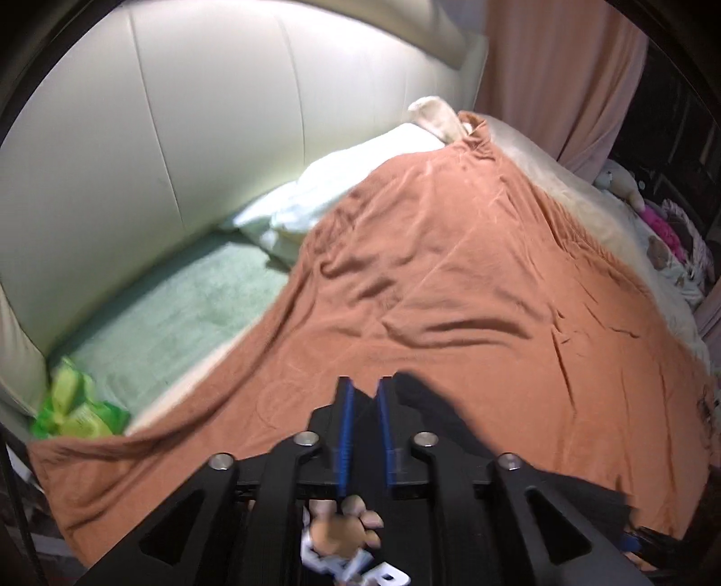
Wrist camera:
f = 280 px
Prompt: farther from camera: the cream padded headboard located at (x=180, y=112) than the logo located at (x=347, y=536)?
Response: Yes.

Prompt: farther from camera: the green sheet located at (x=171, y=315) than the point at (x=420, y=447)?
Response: Yes.

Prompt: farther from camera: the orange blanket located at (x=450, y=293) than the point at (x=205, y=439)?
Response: Yes.

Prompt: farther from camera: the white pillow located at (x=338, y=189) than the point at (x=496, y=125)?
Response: No.

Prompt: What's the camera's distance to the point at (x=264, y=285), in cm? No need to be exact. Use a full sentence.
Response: The camera is separated from the point at (x=264, y=285) by 34 cm.

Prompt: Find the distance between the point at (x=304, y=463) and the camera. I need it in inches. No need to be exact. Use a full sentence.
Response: The range from the camera to the point at (x=304, y=463) is 3 in.

